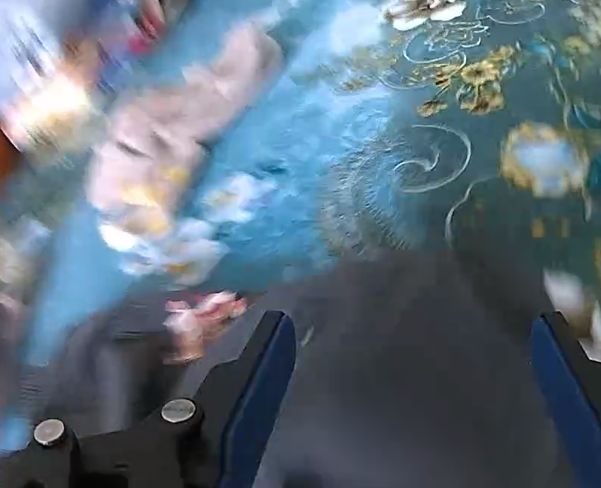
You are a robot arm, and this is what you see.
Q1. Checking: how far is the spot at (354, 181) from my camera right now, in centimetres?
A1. Its depth is about 42.9 cm.

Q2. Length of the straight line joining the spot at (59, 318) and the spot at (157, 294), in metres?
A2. Around 0.203 m.

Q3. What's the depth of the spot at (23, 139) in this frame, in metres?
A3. 1.103 m, roughly.

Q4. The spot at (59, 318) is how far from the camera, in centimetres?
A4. Roughly 56.6 cm from the viewpoint.

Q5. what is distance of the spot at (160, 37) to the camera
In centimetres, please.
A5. Approximately 119.5 cm.

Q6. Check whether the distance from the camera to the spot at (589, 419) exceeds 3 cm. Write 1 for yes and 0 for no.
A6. 1

